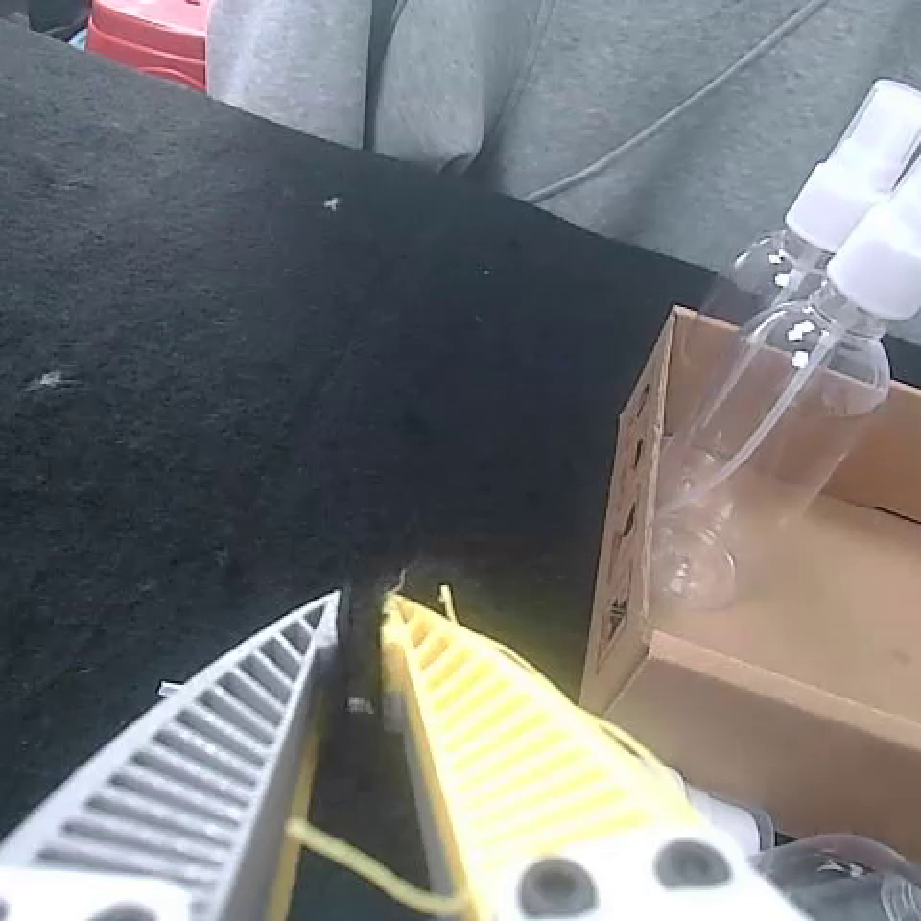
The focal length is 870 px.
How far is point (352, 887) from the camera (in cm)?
19.8
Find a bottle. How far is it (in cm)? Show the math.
Location: (791, 398)
Opposite edges: (752, 317), (878, 404)
Size in the image = √((878 - 752)² + (404 - 317)²) = 153 px
True size ≈ 4.5 cm
Distance from the camera = focal length · true size / size in the image = 870 · 4.5 / 153 = 25.6 cm
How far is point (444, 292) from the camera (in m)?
0.378
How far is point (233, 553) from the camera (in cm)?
25.7
